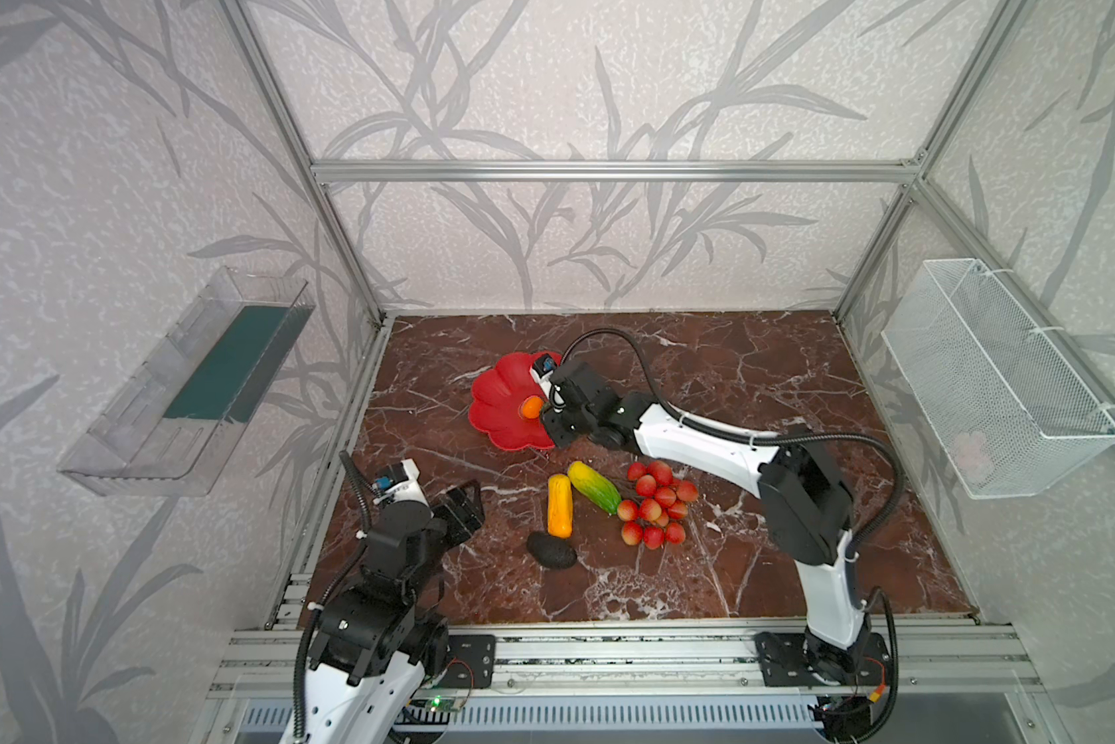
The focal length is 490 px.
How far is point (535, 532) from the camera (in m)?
0.886
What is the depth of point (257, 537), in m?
0.844
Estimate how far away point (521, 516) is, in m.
0.907
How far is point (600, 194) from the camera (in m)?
1.028
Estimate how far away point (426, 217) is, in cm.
106.3
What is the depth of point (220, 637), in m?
0.758
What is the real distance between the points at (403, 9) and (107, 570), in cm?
87.0
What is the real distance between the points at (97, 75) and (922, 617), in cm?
138.6
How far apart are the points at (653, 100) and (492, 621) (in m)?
0.939
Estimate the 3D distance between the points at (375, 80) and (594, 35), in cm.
38.7
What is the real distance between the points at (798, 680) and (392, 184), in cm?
113.5
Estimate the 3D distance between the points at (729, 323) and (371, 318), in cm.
90.7
